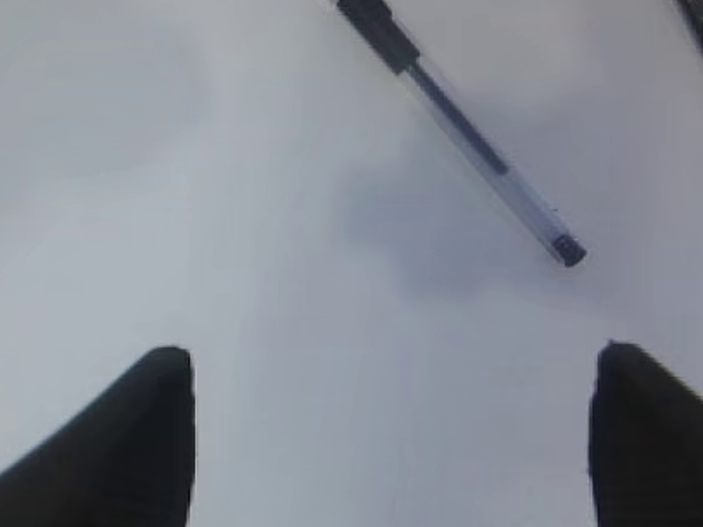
Query: What is the depth value of point (40, 441) (inches)?
Result: 10.0
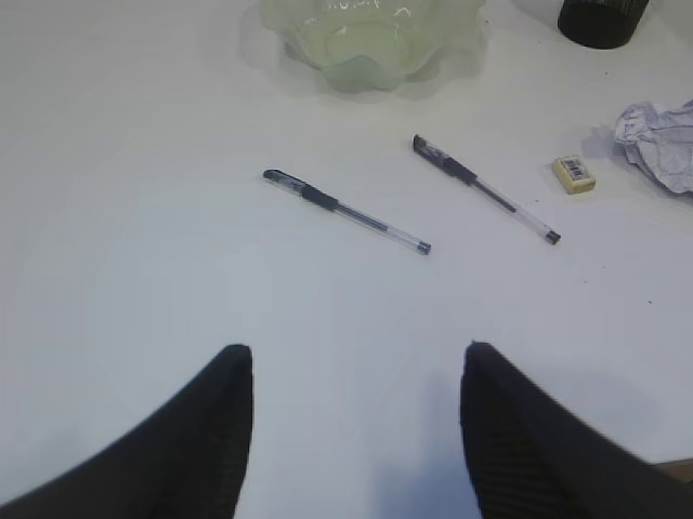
Query: What is the depth value of point (445, 94) (inches)?
Result: 20.3
